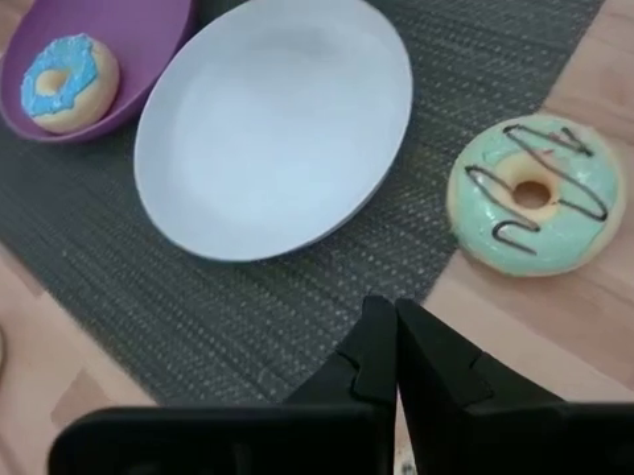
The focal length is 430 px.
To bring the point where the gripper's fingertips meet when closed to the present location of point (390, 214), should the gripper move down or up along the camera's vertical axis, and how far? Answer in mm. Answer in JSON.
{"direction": "up", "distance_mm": 34}

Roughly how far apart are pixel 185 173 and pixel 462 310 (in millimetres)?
208

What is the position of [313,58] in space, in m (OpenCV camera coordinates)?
(-0.002, -0.123, 0.300)

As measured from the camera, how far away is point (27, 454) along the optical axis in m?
0.299

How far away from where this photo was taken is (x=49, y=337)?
12.75 inches

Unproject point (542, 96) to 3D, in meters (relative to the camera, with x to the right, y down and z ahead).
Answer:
(0.130, -0.081, 0.238)

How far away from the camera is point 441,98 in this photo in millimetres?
263

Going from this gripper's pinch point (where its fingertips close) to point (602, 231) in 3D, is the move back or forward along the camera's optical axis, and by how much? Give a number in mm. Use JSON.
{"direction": "forward", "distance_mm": 75}

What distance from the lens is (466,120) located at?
0.252 metres

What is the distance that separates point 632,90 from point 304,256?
206 mm

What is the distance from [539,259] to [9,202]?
414 mm

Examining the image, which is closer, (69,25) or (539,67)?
(539,67)

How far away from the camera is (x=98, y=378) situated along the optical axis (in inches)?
11.69

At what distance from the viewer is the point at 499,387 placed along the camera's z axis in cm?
6.0

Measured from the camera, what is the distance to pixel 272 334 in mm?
258

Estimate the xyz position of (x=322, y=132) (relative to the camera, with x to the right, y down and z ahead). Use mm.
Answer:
(4, -68, 283)

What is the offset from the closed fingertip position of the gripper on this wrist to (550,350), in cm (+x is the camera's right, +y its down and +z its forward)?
(9.4, 3.5, 9.2)

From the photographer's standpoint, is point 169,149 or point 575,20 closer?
point 575,20

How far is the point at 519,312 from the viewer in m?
0.210

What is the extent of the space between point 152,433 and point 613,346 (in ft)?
0.719

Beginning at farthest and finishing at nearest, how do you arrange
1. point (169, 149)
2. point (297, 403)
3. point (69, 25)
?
1. point (69, 25)
2. point (169, 149)
3. point (297, 403)

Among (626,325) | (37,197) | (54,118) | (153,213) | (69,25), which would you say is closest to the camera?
(626,325)

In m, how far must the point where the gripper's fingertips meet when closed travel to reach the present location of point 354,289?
0.140

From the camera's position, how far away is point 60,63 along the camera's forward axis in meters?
0.362

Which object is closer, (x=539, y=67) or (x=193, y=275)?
(x=539, y=67)

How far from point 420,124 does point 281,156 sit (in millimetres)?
92

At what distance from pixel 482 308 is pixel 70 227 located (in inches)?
12.22
